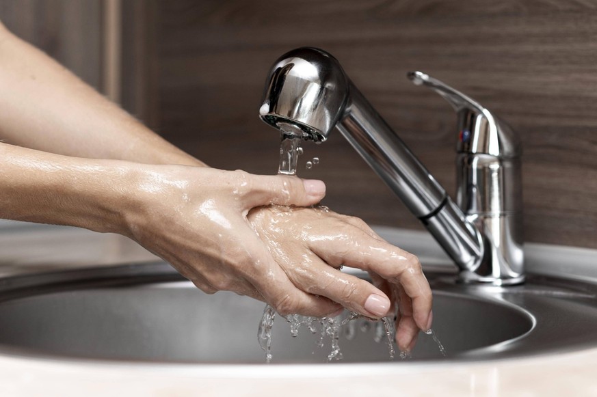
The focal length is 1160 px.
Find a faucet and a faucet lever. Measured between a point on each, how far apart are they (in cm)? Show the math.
Faucet: pixel (374, 139), depth ~ 91.4 cm
Faucet lever: pixel (473, 121), depth ~ 93.9 cm
Gap across the image ~ 8.3 cm
Depth gap = 93.9 - 91.4 = 2.5 cm
Straight-line distance = sqrt(gap across the image**2 + depth gap**2) = sqrt(8.3**2 + 2.5**2) = 8.7 cm
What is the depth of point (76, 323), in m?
0.983
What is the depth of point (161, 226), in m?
0.809
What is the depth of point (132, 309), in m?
1.007
